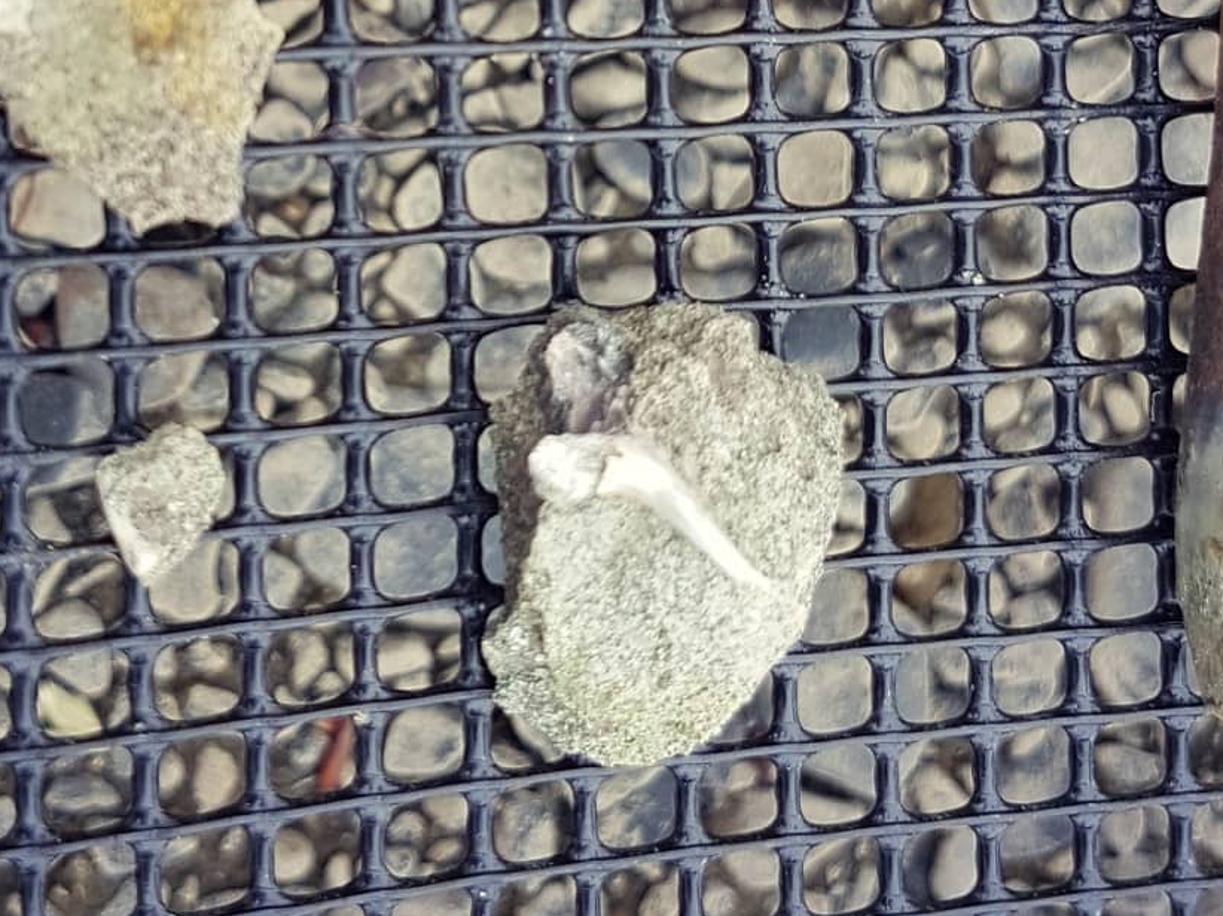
gripper opening for the gray pebble @ (161, 498) (meters)	0.012
the small gray stone @ (627, 562) physical width (meters)	0.032
the small gray stone @ (627, 562) length (meters)	0.046
real distance the gray pebble @ (161, 498) to the small gray stone @ (627, 562) (meters)	0.046
